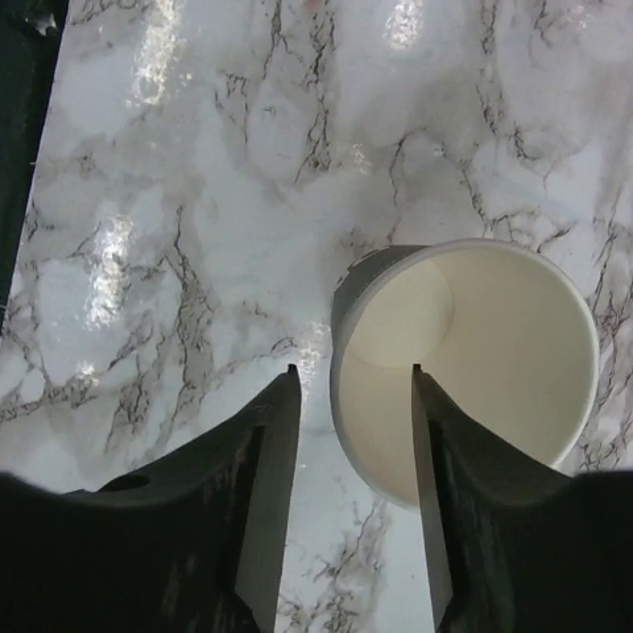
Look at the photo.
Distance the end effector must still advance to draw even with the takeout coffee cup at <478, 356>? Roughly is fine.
5 centimetres
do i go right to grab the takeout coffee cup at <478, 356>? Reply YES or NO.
YES
